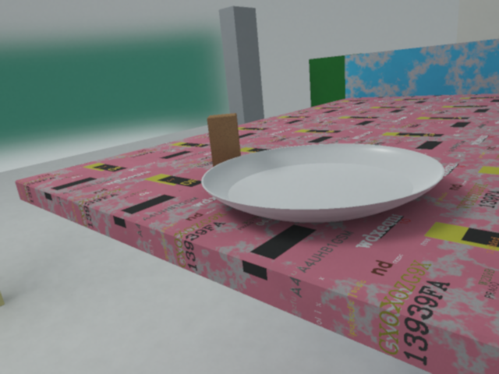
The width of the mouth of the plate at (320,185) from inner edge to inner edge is 20.7 cm.
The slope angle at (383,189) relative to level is 0 deg.
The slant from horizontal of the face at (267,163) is 34 deg.
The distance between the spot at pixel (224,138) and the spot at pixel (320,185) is 13.1 cm.
